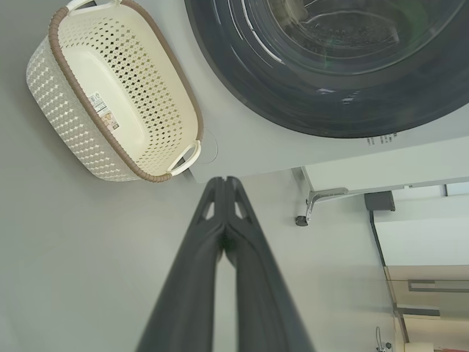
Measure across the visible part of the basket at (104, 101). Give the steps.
True size ≈ 25.3 cm
Edges: (57, 132), (174, 56)
Apparent size = √((174 − 57)² + (132 − 56)²) = 140 px
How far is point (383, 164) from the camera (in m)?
1.220
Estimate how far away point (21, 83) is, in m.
0.434
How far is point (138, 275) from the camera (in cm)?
52.4
